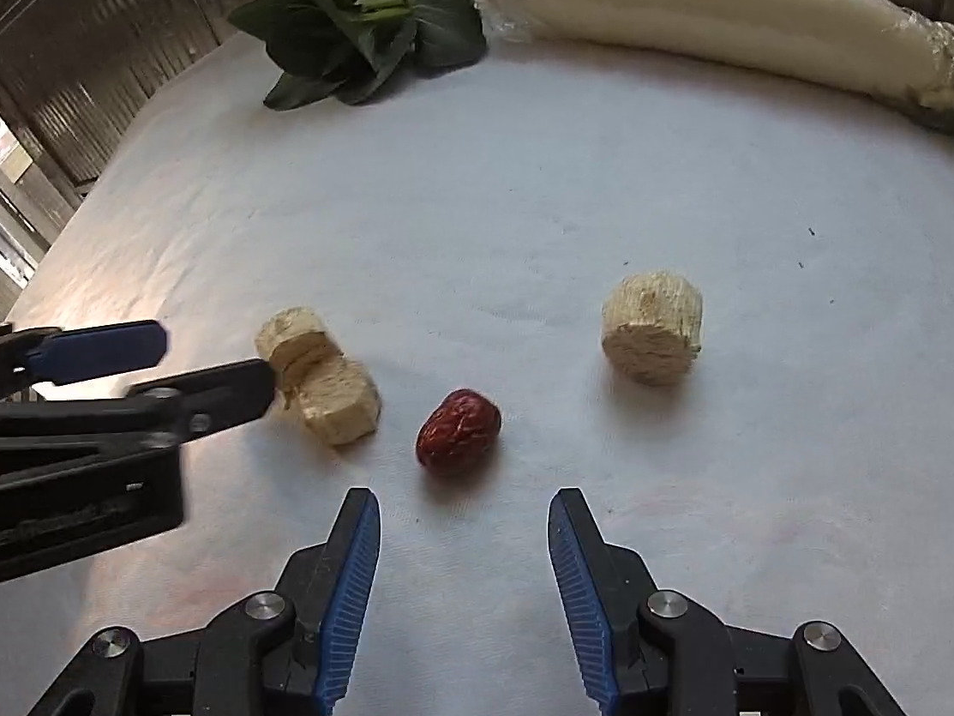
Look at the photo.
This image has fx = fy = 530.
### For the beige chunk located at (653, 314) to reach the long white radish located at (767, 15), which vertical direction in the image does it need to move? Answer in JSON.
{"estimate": "up"}

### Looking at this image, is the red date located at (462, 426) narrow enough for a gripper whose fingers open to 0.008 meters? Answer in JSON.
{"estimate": false}

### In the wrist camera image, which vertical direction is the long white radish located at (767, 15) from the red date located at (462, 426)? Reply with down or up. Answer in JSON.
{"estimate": "up"}

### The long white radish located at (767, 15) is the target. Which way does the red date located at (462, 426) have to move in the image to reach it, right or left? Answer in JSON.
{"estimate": "right"}

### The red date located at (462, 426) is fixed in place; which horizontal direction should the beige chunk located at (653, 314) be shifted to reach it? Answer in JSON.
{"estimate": "left"}

